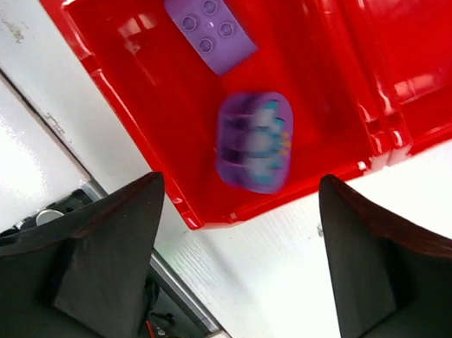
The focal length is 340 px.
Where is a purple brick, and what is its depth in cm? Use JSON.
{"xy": [194, 5], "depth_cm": 20.0}
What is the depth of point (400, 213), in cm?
27.9
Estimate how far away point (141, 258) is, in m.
0.121
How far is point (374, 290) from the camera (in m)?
0.082
